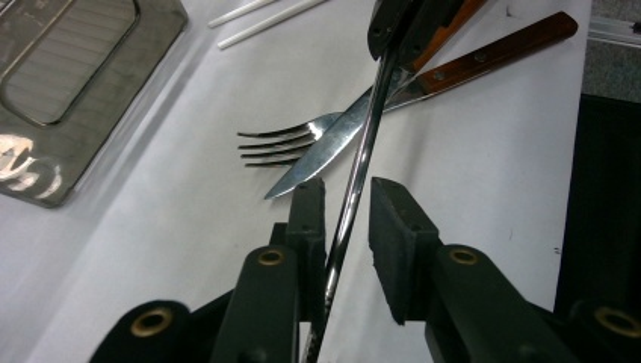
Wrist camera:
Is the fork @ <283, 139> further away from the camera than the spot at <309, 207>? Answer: Yes.
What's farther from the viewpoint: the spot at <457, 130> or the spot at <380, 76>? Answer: The spot at <457, 130>.
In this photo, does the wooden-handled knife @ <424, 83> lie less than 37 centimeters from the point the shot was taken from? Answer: Yes.
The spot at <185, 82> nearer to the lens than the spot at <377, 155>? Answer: No.
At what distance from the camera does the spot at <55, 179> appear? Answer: Approx. 16.8 centimeters.
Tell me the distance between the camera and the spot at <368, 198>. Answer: Approx. 16.6 centimeters.
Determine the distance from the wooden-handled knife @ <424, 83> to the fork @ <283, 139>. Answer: Approx. 8.2 centimeters.
